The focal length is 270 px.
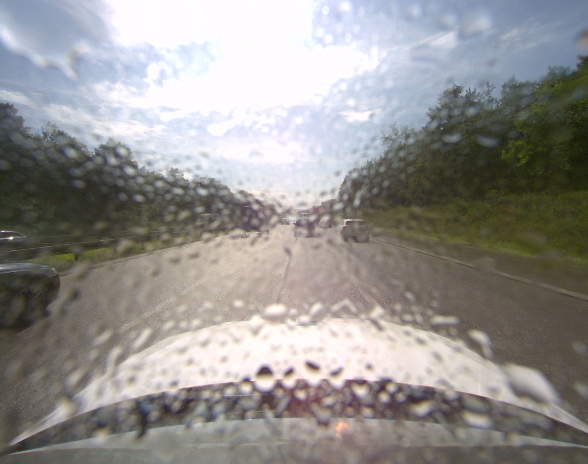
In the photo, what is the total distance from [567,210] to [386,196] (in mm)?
40073

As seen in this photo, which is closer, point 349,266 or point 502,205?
point 349,266

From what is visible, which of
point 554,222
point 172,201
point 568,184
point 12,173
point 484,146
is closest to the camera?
point 554,222

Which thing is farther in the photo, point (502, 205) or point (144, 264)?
point (502, 205)

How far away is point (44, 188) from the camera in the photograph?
43.9 metres

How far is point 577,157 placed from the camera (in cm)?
1542

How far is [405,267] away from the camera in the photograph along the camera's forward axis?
7830 millimetres

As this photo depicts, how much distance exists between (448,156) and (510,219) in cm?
1469

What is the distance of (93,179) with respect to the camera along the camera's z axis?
4359 cm

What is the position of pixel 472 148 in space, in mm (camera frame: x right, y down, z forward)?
(19487, -8991, 28555)

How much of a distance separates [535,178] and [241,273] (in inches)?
897

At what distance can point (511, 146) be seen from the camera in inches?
764

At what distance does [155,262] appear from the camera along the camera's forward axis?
32.4 ft

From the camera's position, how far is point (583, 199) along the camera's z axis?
43.2 ft

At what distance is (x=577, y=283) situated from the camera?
591 centimetres

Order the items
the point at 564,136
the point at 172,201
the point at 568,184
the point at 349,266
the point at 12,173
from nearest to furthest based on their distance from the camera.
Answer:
1. the point at 349,266
2. the point at 564,136
3. the point at 568,184
4. the point at 12,173
5. the point at 172,201

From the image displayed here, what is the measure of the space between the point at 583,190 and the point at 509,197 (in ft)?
19.3

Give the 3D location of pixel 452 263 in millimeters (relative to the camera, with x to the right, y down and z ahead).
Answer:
(5055, 975, 8562)

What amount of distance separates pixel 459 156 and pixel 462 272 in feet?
85.0

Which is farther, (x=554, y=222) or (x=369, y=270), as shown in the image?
(x=554, y=222)

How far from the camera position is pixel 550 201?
1386 centimetres

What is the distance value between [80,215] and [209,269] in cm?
4617

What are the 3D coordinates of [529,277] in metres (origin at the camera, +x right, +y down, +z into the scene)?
(5.64, 1.08, 6.44)
